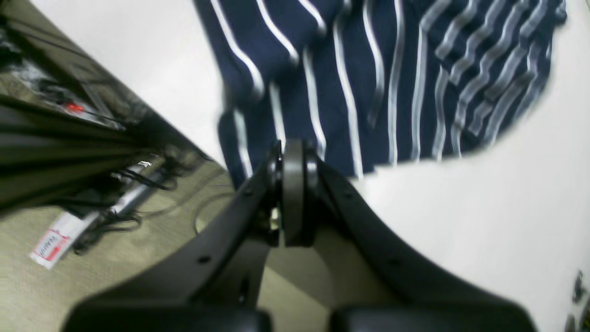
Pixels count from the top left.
> I want the depth gap: how far behind point <331, 234> is point <542, 173>? A rough figure will do.
Around 0.24 meters deeper.
> For this image, is point <552, 234> less than 0.7 meters away from the camera? Yes or no?
Yes.
> Does point <540, 96> appear closer to the camera than point <548, 222> in this picture? Yes or no?
Yes.
